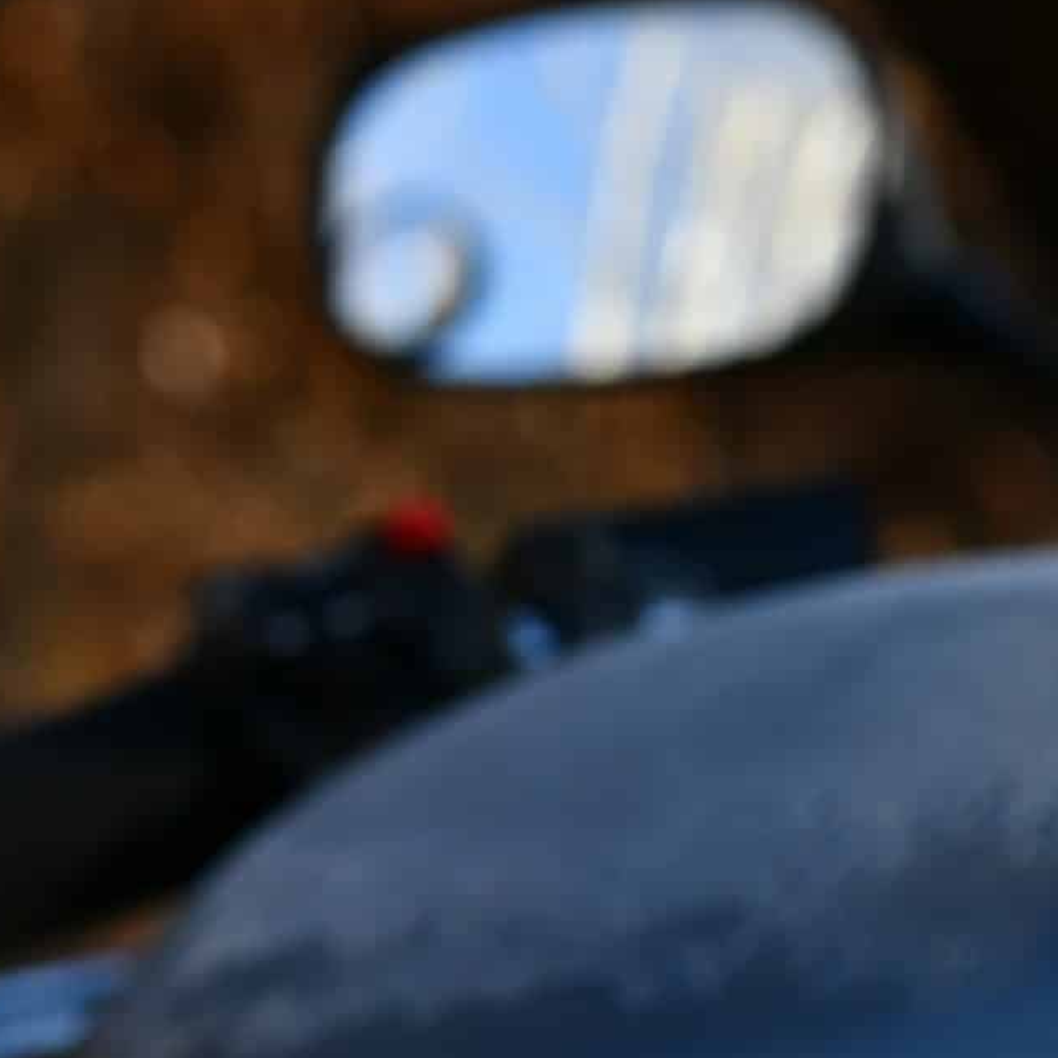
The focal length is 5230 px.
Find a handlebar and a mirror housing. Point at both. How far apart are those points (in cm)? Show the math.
Handlebar: at (73, 789), depth ≈ 102.4 cm
Mirror housing: at (609, 190), depth ≈ 121.0 cm
Gap across the image ≈ 17.2 cm
Depth gap = 121.0 − 102.4 = 18.6 cm
Total distance = √(gap across the image² + depth gap²) = √(17.2² + 18.6²) = 25.3 cm
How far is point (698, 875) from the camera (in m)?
0.771
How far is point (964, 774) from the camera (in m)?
0.783
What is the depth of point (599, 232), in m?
1.202
